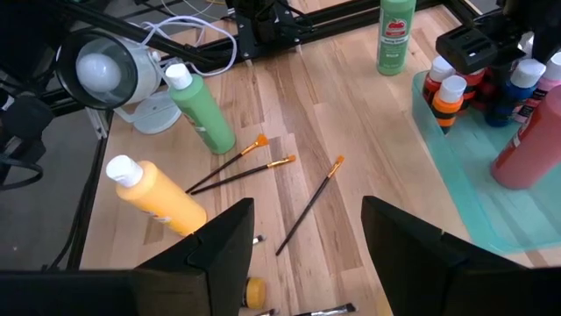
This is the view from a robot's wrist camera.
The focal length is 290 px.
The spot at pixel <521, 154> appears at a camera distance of 12.2 inches.
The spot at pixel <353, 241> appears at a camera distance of 14.3 inches.
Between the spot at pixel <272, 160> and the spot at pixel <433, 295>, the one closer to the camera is the spot at pixel <433, 295>.
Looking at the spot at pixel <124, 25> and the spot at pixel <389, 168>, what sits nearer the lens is the spot at pixel <389, 168>.
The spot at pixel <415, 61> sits 20.0 inches from the camera.
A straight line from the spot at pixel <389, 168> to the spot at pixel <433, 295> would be 14.3 inches long.
